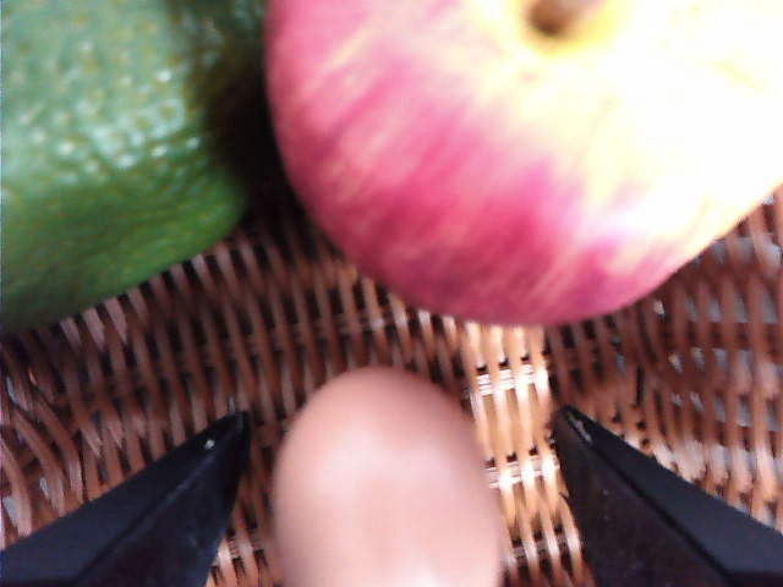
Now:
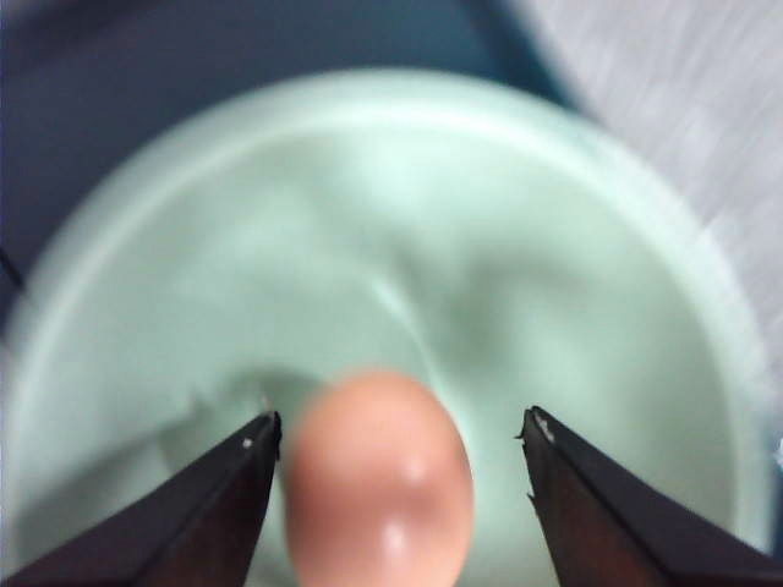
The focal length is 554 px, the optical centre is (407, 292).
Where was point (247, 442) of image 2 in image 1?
on the gripper
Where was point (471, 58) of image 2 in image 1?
out of view
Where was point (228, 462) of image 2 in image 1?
on the gripper
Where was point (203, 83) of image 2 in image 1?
out of view
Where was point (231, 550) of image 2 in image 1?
on the gripper
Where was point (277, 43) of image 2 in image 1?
out of view
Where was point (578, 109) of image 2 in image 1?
out of view
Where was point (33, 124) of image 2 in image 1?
out of view
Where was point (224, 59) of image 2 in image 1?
out of view
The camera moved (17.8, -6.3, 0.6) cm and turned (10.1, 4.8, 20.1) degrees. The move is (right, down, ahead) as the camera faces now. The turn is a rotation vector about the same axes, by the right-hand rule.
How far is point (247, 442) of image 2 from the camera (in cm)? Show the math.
Match in image 1: it moves with the camera, so can't triangulate
Depth by eye ≈ 10.7 cm
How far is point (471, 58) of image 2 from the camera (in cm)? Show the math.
Match in image 1: out of view, so can't triangulate
Depth by eye ≈ 16.5 cm
